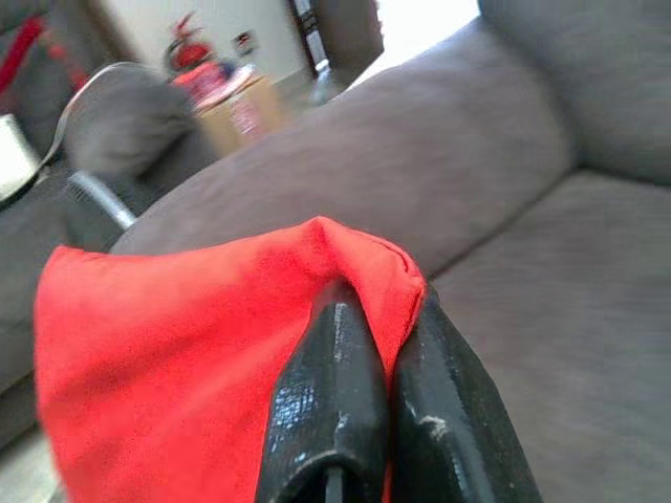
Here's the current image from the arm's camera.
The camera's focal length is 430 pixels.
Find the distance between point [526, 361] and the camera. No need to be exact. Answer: 316 millimeters.
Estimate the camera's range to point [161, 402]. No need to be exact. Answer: 129 millimeters.
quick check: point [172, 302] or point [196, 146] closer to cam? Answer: Point [172, 302].
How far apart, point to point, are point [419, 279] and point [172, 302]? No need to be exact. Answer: 83 millimeters.
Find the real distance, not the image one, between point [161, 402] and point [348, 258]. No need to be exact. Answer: 86 millimeters.
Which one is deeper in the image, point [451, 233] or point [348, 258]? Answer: Point [451, 233].
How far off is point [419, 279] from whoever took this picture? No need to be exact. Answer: 71 millimeters.
